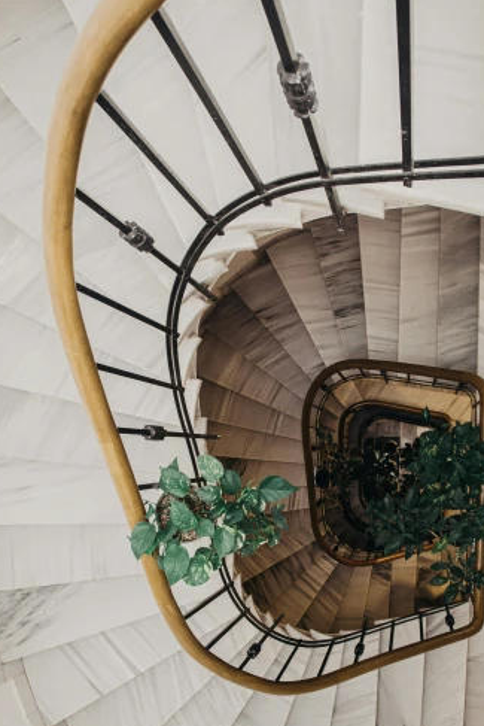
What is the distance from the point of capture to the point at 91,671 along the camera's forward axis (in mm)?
3785

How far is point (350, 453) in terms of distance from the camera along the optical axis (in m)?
5.37

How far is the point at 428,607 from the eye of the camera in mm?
4243

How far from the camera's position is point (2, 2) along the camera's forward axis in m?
2.85

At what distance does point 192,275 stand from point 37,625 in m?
2.06

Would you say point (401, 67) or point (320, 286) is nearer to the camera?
point (401, 67)

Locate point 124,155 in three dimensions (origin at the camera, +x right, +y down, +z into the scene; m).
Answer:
(-0.45, -0.79, 2.92)

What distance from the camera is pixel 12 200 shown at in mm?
3057

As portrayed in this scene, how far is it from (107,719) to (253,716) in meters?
0.83

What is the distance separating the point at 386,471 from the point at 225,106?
3229 mm

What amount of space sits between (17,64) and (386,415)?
349 centimetres

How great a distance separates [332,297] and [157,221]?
70.8 inches

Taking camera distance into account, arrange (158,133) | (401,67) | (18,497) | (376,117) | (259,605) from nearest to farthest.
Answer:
1. (401,67)
2. (376,117)
3. (158,133)
4. (18,497)
5. (259,605)

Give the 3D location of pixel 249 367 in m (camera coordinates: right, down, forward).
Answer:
(0.05, 0.04, 4.82)

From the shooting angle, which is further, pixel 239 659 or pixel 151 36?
pixel 239 659

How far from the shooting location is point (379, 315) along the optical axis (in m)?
4.23

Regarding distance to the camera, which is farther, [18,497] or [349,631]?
[349,631]

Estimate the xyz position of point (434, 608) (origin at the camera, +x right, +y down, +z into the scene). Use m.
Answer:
(1.09, 1.39, 3.91)

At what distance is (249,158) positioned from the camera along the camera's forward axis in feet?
8.75

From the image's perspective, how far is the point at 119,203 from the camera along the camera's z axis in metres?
3.00

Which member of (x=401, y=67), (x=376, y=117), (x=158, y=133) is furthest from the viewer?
(x=158, y=133)

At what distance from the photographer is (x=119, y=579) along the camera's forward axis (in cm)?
372

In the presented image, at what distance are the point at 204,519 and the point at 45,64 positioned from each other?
71.2 inches
